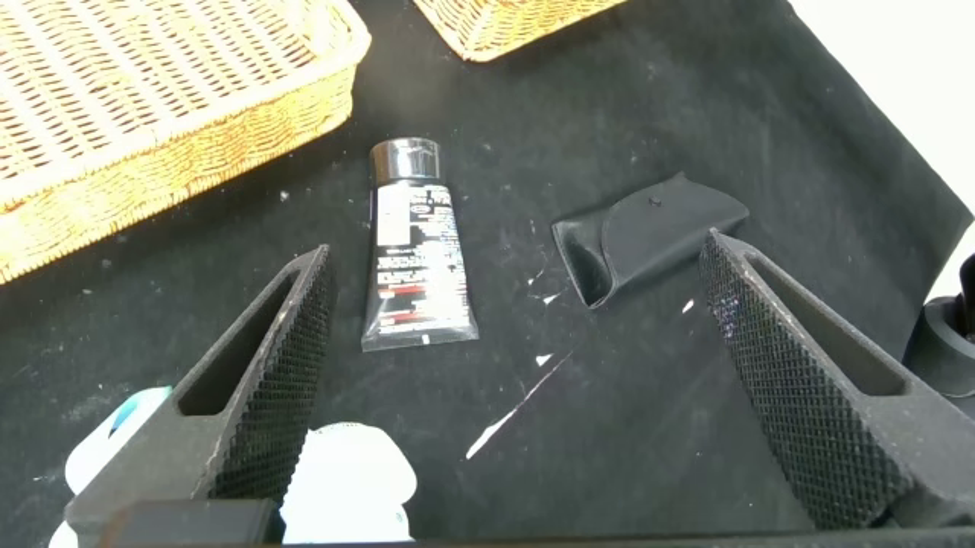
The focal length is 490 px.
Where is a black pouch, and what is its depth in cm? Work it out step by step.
Location: (628, 241)
Edge pixels: (634, 194), (670, 266)
Apparent size = √((670 − 634)² + (266 − 194)²) = 80 px
Real size ≈ 6.3 cm
Depth = focal length × real size ÷ apparent size = 490 × 6.3 ÷ 80 = 38.6 cm
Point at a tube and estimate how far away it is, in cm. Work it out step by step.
Location: (418, 306)
Edge pixels: (397, 139), (420, 344)
Apparent size = √((420 − 397)² + (344 − 139)²) = 206 px
Real size ≈ 12.8 cm
Depth = focal length × real size ÷ apparent size = 490 × 12.8 ÷ 206 = 30.4 cm
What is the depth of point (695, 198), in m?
0.404
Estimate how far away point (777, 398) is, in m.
0.097
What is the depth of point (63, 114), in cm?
28.5
